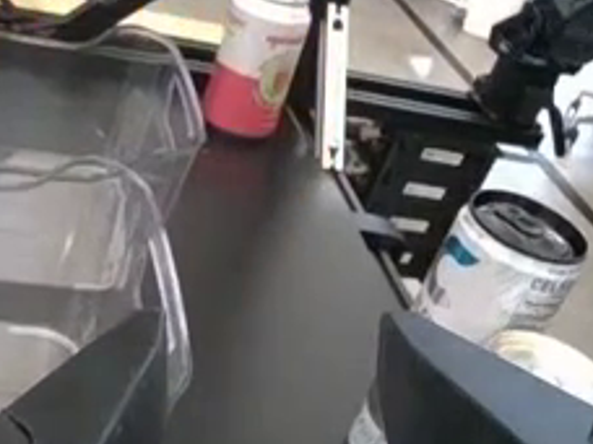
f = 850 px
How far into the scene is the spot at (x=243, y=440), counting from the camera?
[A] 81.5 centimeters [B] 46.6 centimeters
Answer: B
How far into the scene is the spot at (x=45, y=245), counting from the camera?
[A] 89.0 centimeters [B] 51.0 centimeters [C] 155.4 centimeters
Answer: B
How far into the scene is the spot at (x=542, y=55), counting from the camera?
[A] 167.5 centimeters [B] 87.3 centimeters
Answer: B
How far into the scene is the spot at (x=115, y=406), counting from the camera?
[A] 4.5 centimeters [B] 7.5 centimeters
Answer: B
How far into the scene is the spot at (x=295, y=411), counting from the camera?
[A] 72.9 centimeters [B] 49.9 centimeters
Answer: B
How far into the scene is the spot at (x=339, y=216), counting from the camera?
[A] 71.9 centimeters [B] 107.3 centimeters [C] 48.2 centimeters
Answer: A
